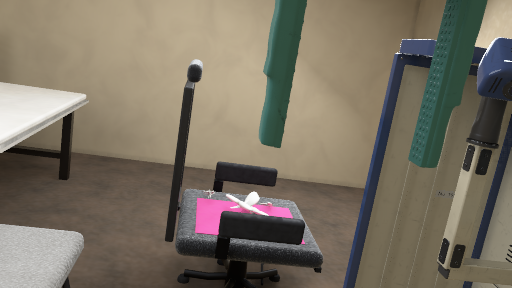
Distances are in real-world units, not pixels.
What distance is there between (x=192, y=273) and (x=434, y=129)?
2.56 meters

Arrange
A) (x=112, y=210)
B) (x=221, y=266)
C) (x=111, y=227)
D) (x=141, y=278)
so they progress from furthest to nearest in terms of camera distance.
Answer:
(x=112, y=210) → (x=111, y=227) → (x=221, y=266) → (x=141, y=278)

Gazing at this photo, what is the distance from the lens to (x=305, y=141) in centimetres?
504.0

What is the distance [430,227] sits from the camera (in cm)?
111.5

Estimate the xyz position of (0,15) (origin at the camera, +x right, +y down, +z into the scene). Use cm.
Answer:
(-245.2, -123.3, 442.9)

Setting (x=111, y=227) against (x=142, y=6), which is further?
(x=142, y=6)

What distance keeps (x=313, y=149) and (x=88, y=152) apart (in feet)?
7.85

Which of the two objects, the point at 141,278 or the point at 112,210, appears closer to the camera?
the point at 141,278

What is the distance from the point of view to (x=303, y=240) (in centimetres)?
238.5

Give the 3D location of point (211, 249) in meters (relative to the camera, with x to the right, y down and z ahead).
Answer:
(-0.212, 0.501, 2.194)

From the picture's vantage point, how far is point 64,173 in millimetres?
3955

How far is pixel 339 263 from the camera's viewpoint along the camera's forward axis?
10.629 ft

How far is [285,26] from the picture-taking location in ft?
0.77

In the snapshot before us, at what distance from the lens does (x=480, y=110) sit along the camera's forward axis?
75.8 centimetres

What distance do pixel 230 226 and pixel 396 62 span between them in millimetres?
1302

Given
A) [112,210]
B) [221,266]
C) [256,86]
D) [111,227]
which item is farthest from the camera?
[256,86]

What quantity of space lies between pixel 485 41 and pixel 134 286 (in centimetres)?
312.3

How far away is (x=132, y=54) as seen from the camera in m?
4.64

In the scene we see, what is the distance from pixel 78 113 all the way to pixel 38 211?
166.4cm

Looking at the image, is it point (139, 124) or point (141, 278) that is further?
point (139, 124)

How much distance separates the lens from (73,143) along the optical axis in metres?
4.78

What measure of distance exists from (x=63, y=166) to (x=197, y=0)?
6.694 feet

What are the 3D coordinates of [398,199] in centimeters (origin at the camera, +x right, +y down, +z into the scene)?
(33.6, 13.1, 108.9)
